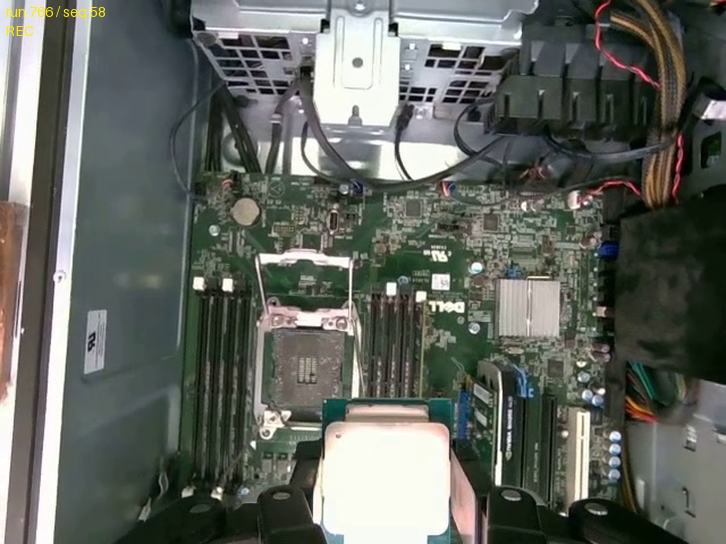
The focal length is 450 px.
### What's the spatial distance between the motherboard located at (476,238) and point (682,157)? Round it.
5 inches

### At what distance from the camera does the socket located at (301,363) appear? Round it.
13 inches

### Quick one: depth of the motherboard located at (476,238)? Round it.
13 inches

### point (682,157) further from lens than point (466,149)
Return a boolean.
false

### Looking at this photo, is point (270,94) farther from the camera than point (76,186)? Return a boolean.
true

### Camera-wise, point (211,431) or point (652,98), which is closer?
point (652,98)

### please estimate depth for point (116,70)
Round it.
9 inches

